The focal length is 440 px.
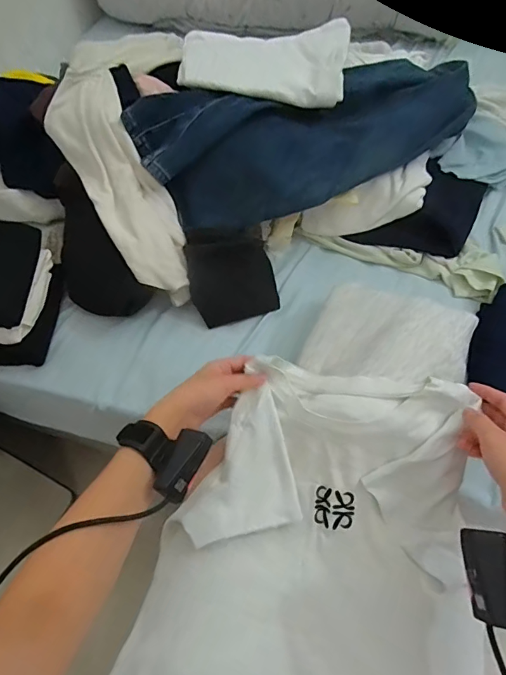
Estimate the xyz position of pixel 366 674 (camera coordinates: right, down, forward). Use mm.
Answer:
(112, 333, 432)

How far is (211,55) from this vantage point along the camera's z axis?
69.5 centimetres

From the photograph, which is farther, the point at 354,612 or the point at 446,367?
the point at 446,367

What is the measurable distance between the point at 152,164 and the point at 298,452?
45.3 centimetres

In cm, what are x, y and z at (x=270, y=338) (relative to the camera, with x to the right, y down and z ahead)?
(2.7, 0.1, 67.4)

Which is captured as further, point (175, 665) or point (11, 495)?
point (11, 495)

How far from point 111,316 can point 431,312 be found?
47.8cm

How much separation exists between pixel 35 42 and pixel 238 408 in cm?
121.0

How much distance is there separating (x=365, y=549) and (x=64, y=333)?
1.759 ft

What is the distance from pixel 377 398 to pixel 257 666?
0.30m

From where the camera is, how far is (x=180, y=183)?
662 millimetres

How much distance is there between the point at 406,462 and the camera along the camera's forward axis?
19.08 inches

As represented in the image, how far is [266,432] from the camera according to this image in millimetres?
525

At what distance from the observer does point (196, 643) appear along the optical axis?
45.7 centimetres

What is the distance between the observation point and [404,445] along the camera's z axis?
1.584 feet

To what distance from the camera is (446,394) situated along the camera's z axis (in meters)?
0.47

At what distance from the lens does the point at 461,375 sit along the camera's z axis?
514 millimetres

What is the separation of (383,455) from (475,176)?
1.865 ft

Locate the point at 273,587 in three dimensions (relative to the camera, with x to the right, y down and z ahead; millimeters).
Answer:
(23, 277, 486)

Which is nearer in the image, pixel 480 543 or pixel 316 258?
pixel 480 543

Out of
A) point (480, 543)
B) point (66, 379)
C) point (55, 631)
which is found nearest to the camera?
point (55, 631)

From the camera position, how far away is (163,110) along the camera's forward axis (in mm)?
668

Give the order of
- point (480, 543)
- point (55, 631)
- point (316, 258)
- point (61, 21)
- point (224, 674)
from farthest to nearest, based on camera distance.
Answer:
point (61, 21) → point (316, 258) → point (224, 674) → point (480, 543) → point (55, 631)
